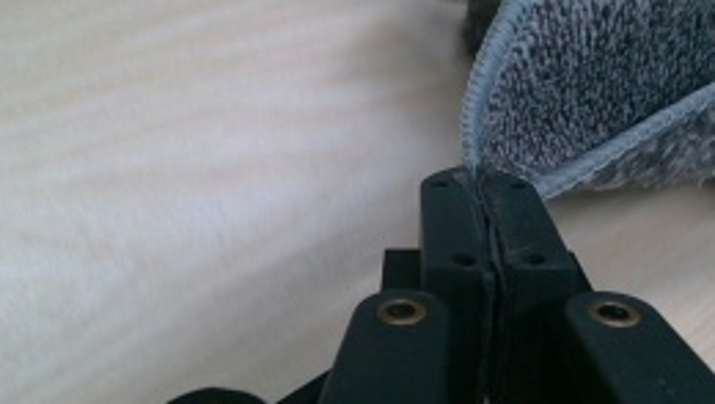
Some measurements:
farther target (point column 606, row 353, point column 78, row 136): point column 78, row 136
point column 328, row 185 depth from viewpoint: 6.0in
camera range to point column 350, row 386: 2.4in
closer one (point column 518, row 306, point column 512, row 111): point column 518, row 306
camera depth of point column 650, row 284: 6.2in
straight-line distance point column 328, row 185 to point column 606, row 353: 3.9in
